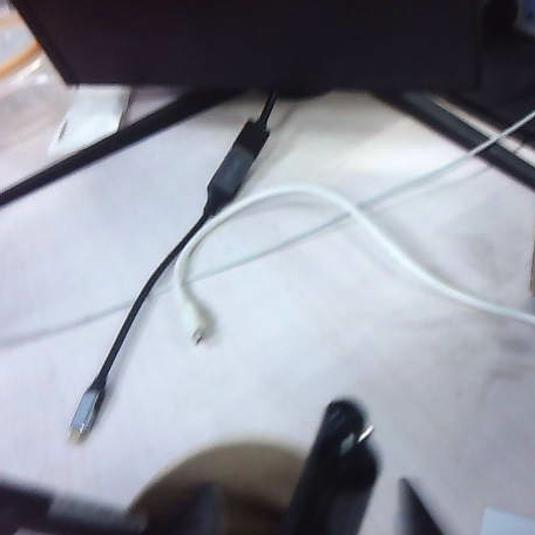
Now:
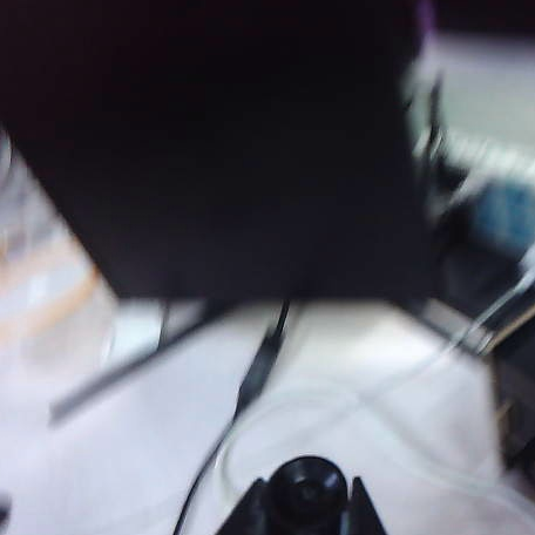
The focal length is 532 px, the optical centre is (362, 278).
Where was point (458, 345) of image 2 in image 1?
[483, 152]
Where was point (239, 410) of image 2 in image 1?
[210, 209]
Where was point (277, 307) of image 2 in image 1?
[261, 104]
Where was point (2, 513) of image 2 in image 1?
out of view
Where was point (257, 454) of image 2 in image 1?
[228, 258]
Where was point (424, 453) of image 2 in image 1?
[431, 269]
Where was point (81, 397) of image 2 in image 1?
[22, 189]
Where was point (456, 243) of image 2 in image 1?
[492, 40]
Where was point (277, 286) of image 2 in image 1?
[261, 59]
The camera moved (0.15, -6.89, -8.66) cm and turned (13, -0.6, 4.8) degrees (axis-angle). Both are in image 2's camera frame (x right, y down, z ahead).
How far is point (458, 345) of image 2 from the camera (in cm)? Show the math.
Same point in image 1: (483, 152)
Lens distortion: small
Corrected for the turn = (483, 152) rotated by (-13, 0.6, -4.8) degrees = (480, 265)
Parallax in y = 265 − 345 = -80 px
Pixels from centre = 265 − 278 = -13 px
Depth = (focal length × move down − pixels from centre × move ahead) / parallax = (532 × (-6.89) − (-13) × (-8.66)) / (-80) = (-3665.48 − 112.58) / (-80) = -3778.06 / (-80) = 47.2 cm
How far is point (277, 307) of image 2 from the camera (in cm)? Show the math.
Same point in image 1: (261, 104)
Lens distortion: small
Corrected for the turn = (261, 104) rotated by (-13, 0.6, -4.8) degrees = (262, 239)
Parallax in y = 239 − 307 = -68 px
Pixels from centre = 239 − 278 = -39 px
Depth = (focal length × move down − pixels from centre × move ahead) / parallax = (532 × (-6.89) − (-39) × (-8.66)) / (-68) = (-3665.48 − 337.74) / (-68) = -4003.22 / (-68) = 58.9 cm
